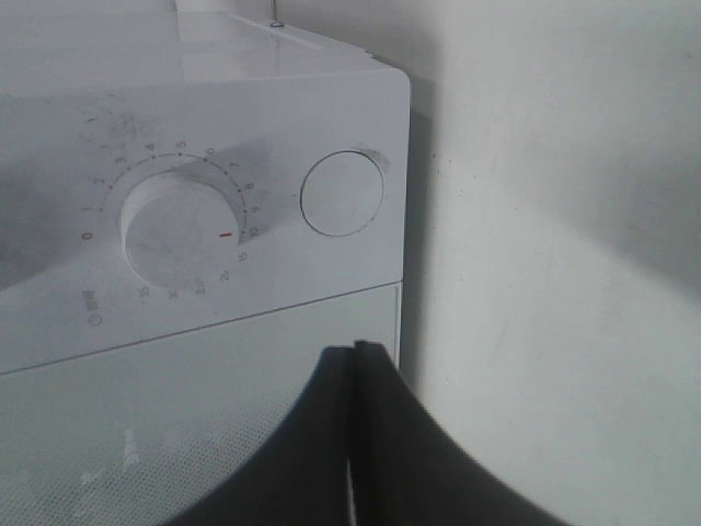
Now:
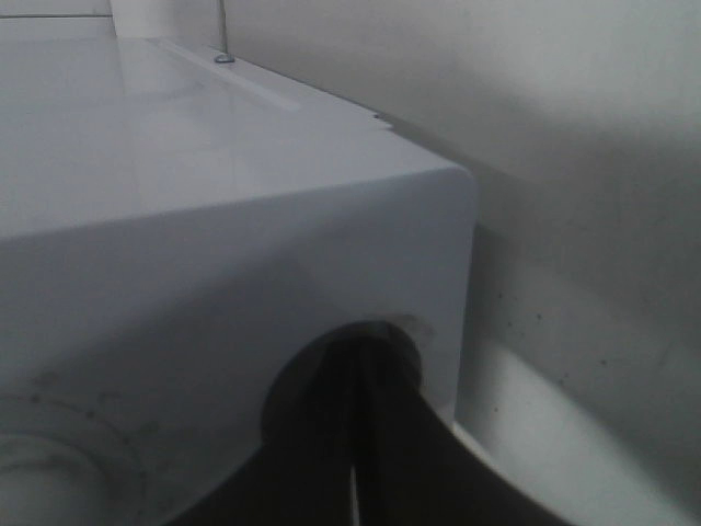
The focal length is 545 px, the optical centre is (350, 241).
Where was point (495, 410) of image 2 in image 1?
[433, 227]
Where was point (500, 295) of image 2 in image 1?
[434, 155]
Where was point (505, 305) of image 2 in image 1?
[436, 160]
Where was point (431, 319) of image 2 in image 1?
[387, 155]
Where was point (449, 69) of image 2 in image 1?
[409, 24]
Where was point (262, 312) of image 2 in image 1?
[301, 137]
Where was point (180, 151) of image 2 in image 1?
[260, 64]
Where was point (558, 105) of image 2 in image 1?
[455, 41]
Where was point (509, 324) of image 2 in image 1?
[438, 171]
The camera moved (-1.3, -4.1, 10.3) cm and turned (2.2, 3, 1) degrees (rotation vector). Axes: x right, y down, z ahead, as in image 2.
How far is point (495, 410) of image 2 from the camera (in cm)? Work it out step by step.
In image 1: (433, 227)
Lens distortion: small
Corrected for the turn = (433, 227) rotated by (-2.2, -3, -1) degrees = (404, 247)
Disparity in y = 247 - 410 = -163 px
Pixels from centre = 247 - 241 = 6 px
Depth = (focal length * move down - pixels from centre * move ahead) / disparity = (545 * (-4.1) - 6 * 10.3) / (-163) = (-2234.5 - 61.8) / (-163) = -2296.3 / (-163) = 14.1 cm
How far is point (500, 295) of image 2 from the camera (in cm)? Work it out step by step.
In image 1: (434, 155)
Lens distortion: small
Corrected for the turn = (434, 155) rotated by (-2.2, -3, -1) degrees = (403, 176)
Disparity in y = 176 - 295 = -119 px
Pixels from centre = 176 - 241 = -65 px
Depth = (focal length * move down - pixels from centre * move ahead) / disparity = (545 * (-4.1) - (-65) * 10.3) / (-119) = (-2234.5 - (-669.5)) / (-119) = -1565 / (-119) = 13.2 cm
